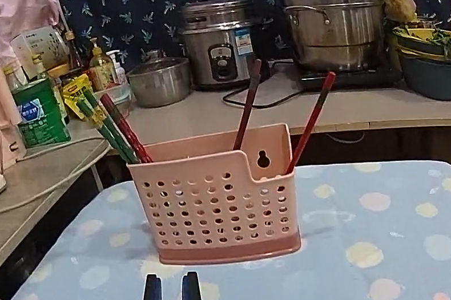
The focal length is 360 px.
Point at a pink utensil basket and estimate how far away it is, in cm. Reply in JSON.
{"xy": [216, 203], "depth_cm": 39.7}
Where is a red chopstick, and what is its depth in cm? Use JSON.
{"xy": [330, 77], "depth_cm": 31.5}
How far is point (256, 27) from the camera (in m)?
0.897
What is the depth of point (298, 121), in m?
0.678
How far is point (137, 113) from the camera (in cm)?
99.4
